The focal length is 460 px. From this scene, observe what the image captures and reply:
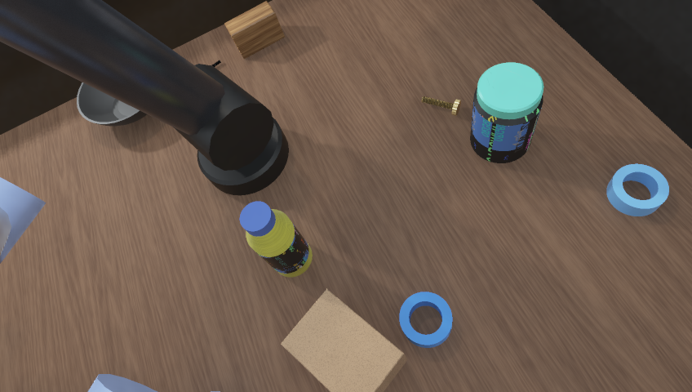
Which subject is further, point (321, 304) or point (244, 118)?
point (244, 118)

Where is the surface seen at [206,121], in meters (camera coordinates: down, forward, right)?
(-0.075, 0.463, -0.140)

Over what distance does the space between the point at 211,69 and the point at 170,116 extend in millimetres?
104

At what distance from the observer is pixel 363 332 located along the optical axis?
424mm

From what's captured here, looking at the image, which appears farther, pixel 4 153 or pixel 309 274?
pixel 4 153

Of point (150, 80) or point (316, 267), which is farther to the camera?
point (316, 267)

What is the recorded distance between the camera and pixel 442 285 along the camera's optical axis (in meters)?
0.47

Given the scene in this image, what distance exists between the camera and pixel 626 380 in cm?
40.8

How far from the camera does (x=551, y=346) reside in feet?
1.41

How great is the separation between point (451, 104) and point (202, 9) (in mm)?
512

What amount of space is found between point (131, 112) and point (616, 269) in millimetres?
643

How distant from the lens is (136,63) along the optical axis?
37.3 centimetres

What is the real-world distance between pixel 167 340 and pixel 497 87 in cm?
43.8

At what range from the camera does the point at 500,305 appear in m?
0.46

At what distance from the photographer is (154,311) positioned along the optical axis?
52.4 centimetres

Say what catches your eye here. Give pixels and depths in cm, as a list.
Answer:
- bolt (444, 104): 55.9 cm
- jar (505, 112): 43.9 cm
- block (255, 29): 64.3 cm
- bottle (276, 239): 43.2 cm

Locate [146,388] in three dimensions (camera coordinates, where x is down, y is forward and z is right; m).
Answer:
(0.140, 0.335, -0.145)

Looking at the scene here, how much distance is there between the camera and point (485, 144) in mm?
496
